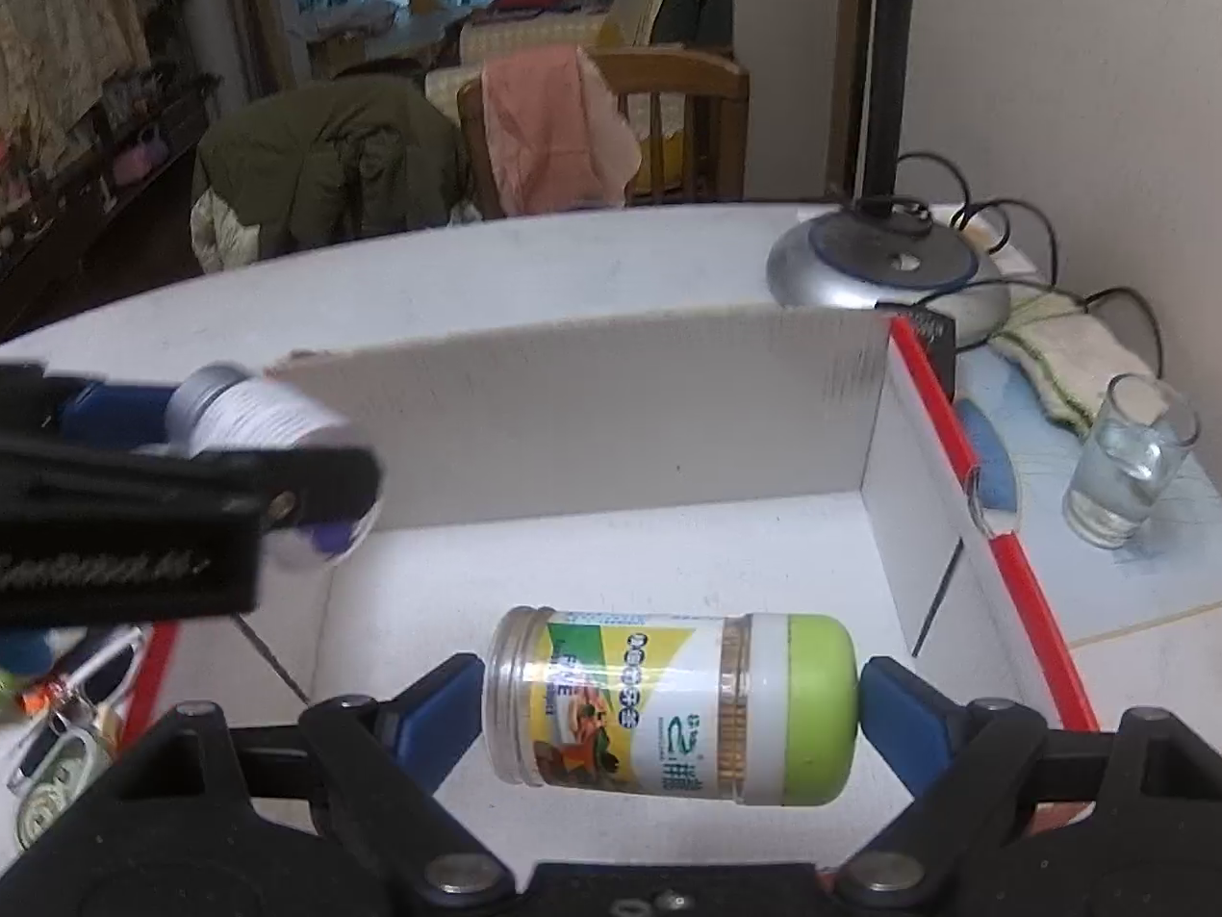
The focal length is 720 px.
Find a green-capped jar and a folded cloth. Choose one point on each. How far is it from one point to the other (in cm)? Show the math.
Green-capped jar: pixel (674, 709), depth: about 12.9 cm
Folded cloth: pixel (1058, 343), depth: about 42.7 cm
Difference in the image plane: about 29.4 cm
Depth difference = 42.7 - 12.9 = 29.8 cm
Straight-line distance = sqrt(difference in the image plane^2 + depth difference^2) = sqrt(29.4^2 + 29.8^2) = 41.9 cm
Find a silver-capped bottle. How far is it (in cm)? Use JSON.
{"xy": [250, 416], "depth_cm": 15.5}
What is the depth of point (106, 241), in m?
2.59
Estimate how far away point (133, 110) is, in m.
2.65
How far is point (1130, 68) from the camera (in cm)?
40.8
